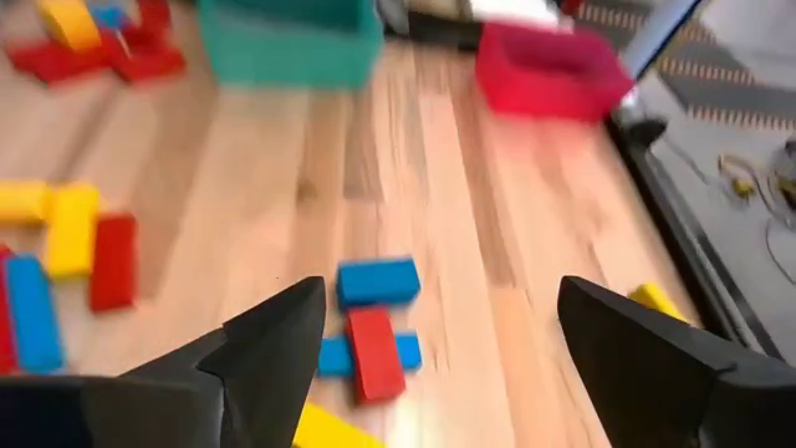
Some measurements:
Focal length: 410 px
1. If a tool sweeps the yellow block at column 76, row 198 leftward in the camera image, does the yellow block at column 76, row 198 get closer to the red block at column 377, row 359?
no
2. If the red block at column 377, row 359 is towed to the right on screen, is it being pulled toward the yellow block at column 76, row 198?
no
